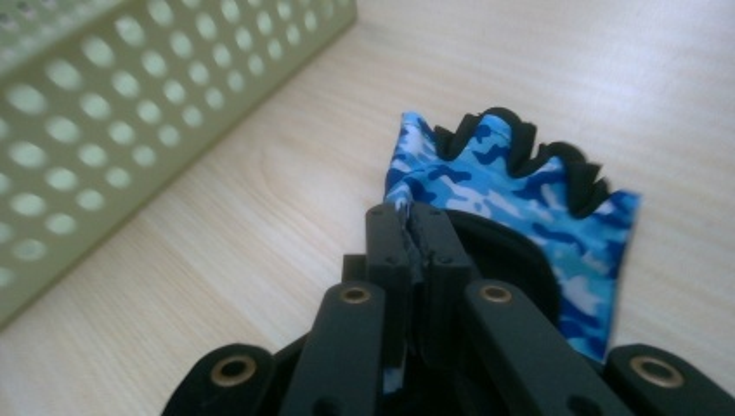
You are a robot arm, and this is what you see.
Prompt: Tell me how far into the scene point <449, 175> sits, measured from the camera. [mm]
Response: 160

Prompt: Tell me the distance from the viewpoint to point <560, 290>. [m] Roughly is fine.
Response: 0.11

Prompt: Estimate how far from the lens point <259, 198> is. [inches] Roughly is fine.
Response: 7

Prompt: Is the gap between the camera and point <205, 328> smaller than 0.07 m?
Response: no

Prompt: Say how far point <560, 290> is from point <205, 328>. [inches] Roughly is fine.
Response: 5

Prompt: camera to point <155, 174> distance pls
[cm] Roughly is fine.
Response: 19

